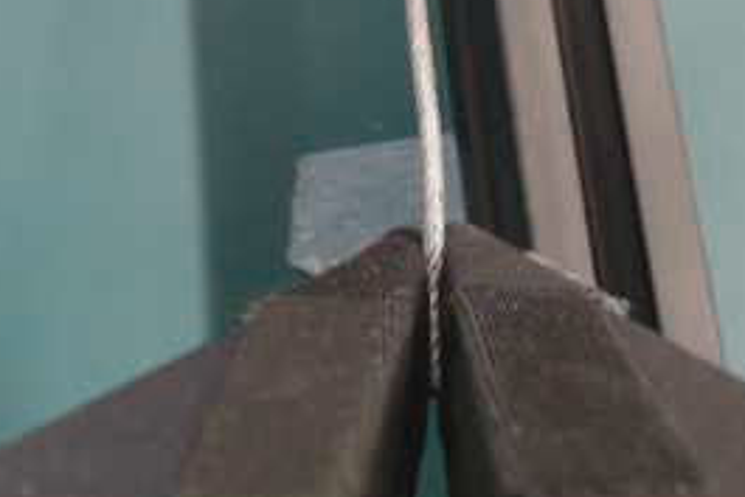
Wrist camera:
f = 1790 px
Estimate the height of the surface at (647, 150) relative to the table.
3.7 centimetres

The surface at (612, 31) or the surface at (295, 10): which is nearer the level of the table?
The surface at (295, 10)

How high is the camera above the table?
19.4 centimetres

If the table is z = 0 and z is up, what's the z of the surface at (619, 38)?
3.5 centimetres

